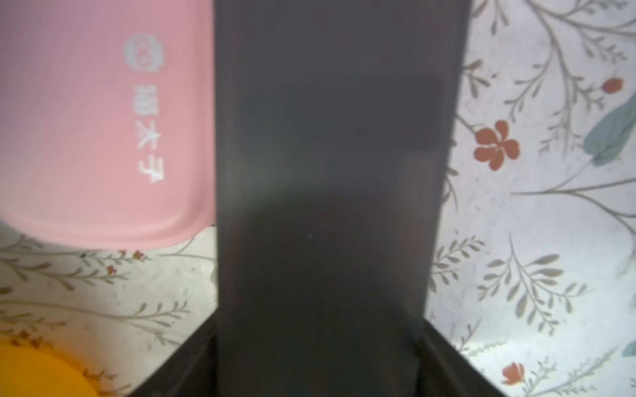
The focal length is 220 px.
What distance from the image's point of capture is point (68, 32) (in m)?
0.066

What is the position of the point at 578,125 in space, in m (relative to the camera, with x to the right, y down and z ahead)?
(0.109, -0.027, 0.091)

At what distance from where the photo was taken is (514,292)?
0.102 metres

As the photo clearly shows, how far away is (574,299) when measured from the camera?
0.104 m

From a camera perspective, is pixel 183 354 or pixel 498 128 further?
pixel 498 128

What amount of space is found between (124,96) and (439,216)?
0.397 feet

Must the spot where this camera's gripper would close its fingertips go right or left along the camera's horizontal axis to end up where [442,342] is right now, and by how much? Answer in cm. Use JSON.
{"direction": "right", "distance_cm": 4.1}

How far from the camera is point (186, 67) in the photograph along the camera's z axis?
0.071 meters

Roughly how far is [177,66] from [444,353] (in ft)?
0.385

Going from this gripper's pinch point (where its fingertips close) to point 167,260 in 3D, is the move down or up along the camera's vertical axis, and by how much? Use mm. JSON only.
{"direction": "up", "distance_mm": 24}

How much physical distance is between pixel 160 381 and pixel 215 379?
0.88 inches

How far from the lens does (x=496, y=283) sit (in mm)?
101

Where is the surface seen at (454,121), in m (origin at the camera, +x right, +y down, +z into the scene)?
(0.056, -0.027, 0.088)

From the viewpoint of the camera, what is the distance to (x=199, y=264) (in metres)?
0.094

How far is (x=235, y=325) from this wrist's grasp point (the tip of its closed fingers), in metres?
0.035

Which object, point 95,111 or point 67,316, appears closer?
point 95,111

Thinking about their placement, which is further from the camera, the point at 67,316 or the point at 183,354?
the point at 67,316

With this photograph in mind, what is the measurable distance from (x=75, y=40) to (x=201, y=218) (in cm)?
6.1

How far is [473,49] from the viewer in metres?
0.085

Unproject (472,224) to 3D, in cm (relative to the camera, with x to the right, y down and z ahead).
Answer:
(6.8, 1.2, 9.7)

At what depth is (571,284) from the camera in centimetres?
10.3

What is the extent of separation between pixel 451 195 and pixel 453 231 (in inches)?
0.60

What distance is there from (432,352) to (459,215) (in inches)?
2.07

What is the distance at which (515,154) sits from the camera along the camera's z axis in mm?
92

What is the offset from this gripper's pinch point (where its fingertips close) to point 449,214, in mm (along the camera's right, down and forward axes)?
(57, -43, 0)
